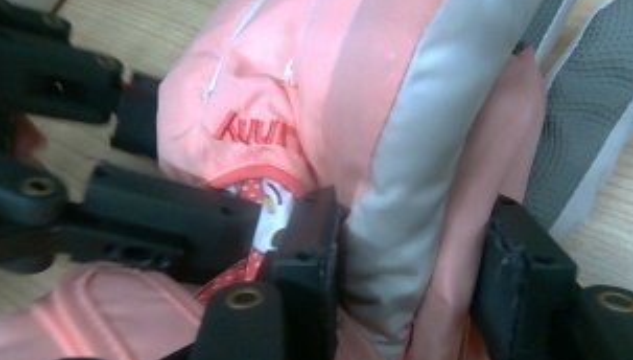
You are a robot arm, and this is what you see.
Operator: Estimate how far the point at (510, 350) lies from the point at (235, 155) in the physical scene.
Robot: That's roughly 65 millimetres.
Operator: Along the viewing direction, how far away is the point at (235, 155)?
Robot: Roughly 98 millimetres from the viewpoint.
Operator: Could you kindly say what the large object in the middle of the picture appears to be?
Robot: It appears to be a pink fabric bag, likely a backpack.
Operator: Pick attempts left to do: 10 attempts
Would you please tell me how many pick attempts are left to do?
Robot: There are 10 attempts left to do.
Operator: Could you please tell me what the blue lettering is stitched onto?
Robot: The lettering is red, on pink fabric.
Operator: The point at (141, 38) vs the point at (510, 350), which is nearer the lens?
Robot: The point at (510, 350) is nearer the lens.
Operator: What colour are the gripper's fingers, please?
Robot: Black.
